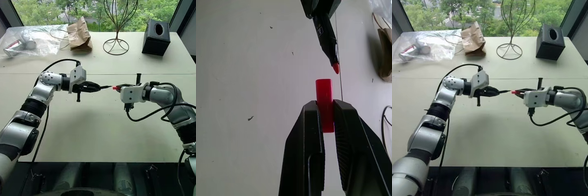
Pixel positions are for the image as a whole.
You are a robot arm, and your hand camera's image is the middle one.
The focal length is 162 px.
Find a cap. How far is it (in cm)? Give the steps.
Pixel: (324, 91)
Endpoints: (323, 79), (327, 132)
Size in the image = √((327 − 323)² + (132 − 79)²) = 53 px
Physical size ≈ 3.4 cm
Depth = focal length × physical size / size in the image = 162 × 3.4 / 53 = 10.4 cm
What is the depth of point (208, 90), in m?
0.140
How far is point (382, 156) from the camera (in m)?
0.061
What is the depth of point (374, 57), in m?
0.477
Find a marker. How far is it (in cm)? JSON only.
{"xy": [325, 34], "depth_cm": 12.2}
